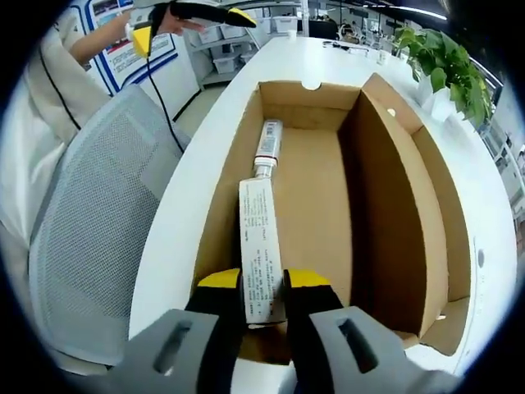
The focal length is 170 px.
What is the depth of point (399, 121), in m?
0.210
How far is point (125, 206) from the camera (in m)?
0.204
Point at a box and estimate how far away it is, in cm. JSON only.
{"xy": [371, 217], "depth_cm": 16.2}
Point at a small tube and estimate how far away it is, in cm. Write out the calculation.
Position in the image: (267, 156)
Endpoints: (258, 147), (279, 151)
Span in pixels = √((279 - 258)² + (151 - 147)²) = 21 px
Real span ≈ 2.7 cm
Depth = focal length · real span / span in pixels = 170 · 2.7 / 21 = 21.9 cm
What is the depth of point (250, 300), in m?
0.096
